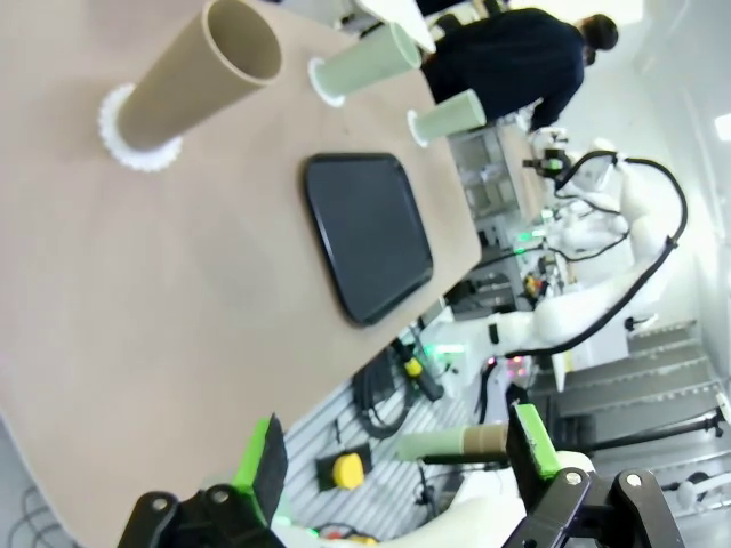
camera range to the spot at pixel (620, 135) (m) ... 4.03
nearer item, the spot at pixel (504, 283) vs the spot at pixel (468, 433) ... spot at pixel (468, 433)
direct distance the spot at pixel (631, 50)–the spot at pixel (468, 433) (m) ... 4.80
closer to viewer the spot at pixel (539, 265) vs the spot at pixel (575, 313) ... spot at pixel (575, 313)
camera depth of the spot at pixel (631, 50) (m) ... 3.48
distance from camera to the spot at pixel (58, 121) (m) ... 0.28
